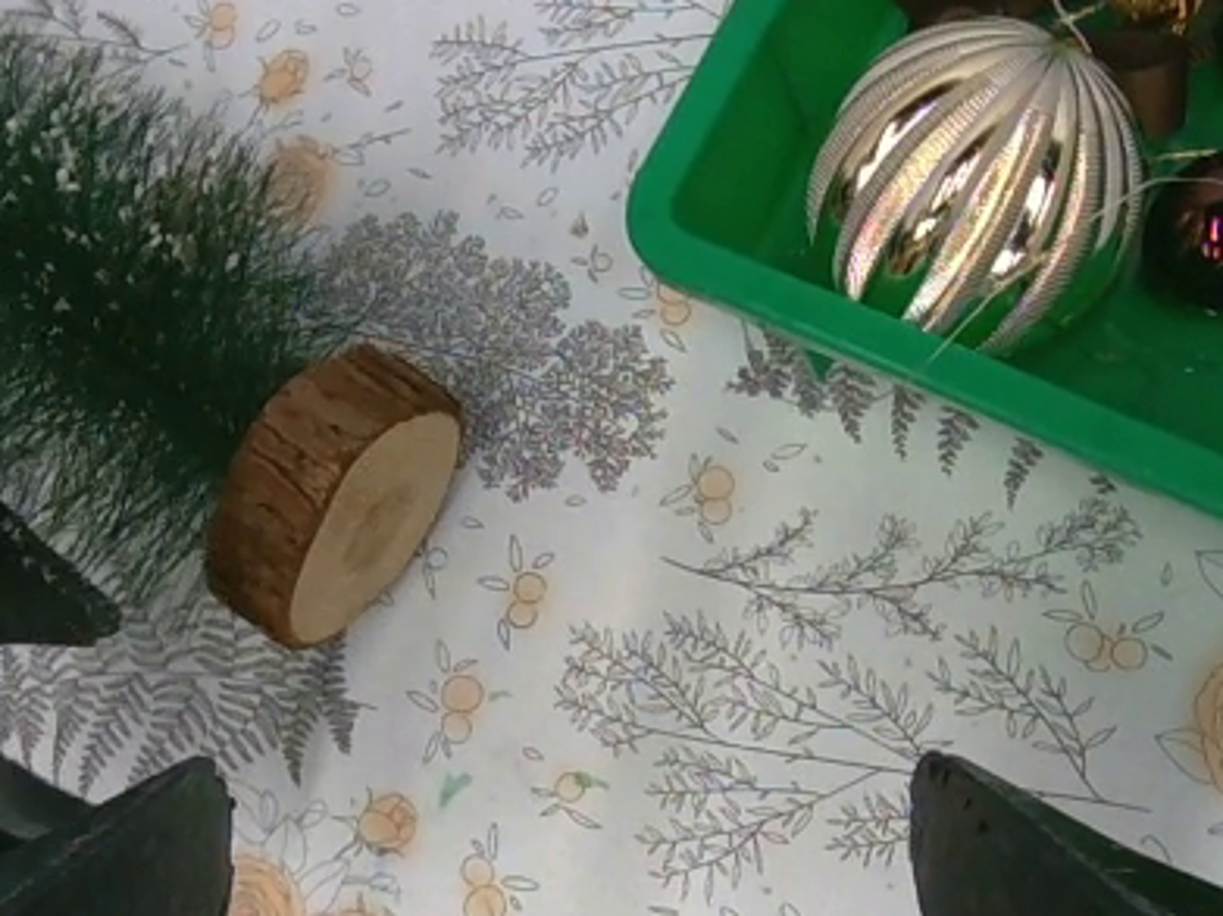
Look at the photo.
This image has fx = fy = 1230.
Query: Which way should the camera pan to bring the ribbed silver bauble to the middle of the frame: right or left?
Result: right
Query: Should the operator aim the camera further left or right to frame the ribbed silver bauble in the middle?
Result: right
